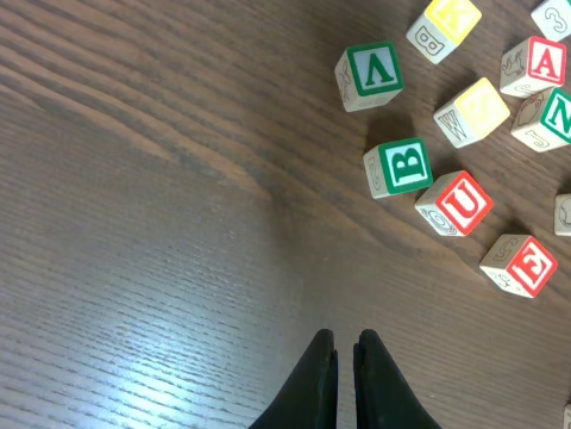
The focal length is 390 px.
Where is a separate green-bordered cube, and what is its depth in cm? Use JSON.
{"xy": [399, 171], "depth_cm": 22.9}
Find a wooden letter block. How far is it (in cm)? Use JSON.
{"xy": [369, 76], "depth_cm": 22.7}
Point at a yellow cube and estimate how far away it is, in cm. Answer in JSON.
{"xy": [475, 112], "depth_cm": 24.2}
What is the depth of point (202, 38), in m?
0.234
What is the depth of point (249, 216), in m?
0.236
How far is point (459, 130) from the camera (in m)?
0.253
